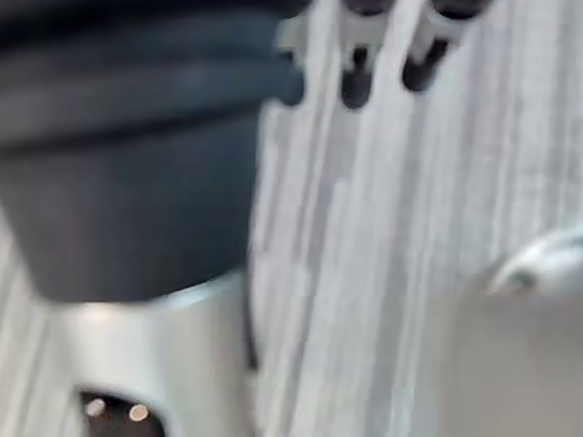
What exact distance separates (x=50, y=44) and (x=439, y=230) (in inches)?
24.00

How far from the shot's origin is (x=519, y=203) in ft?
1.879

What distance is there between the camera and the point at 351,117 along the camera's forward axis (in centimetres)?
69.9

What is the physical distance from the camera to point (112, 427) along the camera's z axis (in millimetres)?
61

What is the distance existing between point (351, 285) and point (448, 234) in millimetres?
158

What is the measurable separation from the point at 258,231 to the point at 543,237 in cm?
41.6

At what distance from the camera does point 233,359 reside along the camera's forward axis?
6.3 centimetres

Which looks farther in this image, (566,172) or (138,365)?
(566,172)

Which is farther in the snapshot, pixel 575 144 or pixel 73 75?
pixel 575 144

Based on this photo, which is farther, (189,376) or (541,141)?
(541,141)

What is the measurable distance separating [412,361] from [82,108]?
23.78 inches

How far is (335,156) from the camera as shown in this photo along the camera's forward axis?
694 mm

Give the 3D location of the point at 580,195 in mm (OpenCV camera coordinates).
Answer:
(372, -31, 548)

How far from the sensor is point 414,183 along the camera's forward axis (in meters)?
0.634

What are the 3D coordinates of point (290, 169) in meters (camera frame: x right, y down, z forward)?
(-0.003, -0.085, 0.723)

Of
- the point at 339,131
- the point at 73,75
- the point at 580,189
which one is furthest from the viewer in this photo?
the point at 339,131

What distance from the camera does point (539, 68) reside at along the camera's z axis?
600 mm

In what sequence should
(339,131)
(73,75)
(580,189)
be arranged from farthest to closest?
(339,131) → (580,189) → (73,75)

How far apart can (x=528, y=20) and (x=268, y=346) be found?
0.627 metres

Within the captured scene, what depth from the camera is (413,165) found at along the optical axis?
64.0cm

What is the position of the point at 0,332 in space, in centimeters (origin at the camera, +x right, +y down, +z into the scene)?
(-61.1, 23.9, 90.1)

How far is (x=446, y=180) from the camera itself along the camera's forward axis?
2.024ft
